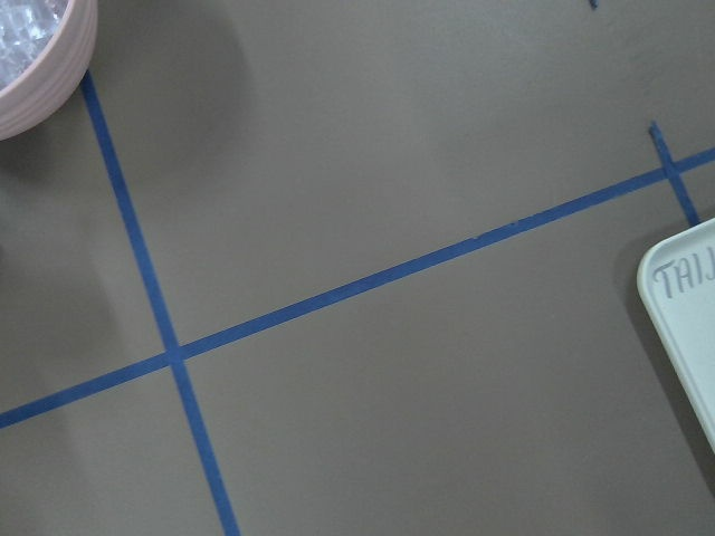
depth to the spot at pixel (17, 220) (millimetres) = 378
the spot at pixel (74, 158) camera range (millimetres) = 386
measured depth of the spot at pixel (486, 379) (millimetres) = 380
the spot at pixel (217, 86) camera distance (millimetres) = 400
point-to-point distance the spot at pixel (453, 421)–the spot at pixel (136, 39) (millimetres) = 376
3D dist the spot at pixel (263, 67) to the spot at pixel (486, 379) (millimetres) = 292
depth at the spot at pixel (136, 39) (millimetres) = 401
